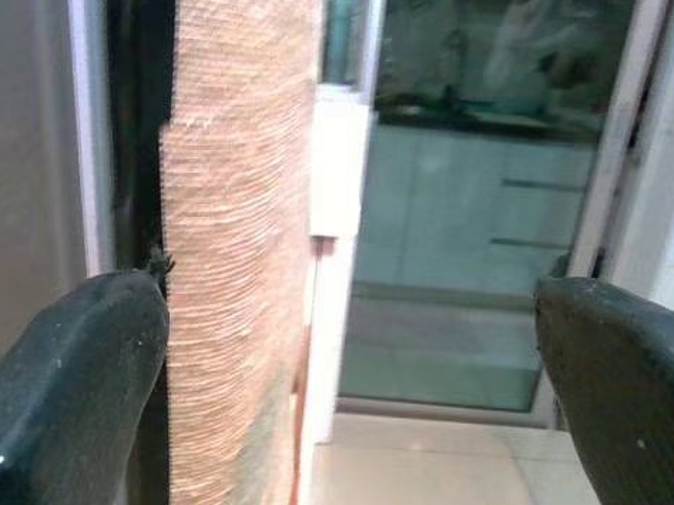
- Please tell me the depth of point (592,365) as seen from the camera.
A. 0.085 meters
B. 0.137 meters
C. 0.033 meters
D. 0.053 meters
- A. 0.085 meters
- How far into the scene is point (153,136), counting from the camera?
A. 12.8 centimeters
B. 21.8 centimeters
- A. 12.8 centimeters
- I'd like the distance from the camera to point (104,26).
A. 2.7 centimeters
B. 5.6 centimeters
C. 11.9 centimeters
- C. 11.9 centimeters
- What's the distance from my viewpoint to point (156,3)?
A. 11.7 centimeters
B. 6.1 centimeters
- A. 11.7 centimeters
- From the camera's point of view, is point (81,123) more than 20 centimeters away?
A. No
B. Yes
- A. No
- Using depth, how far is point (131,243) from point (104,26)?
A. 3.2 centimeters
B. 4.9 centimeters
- B. 4.9 centimeters
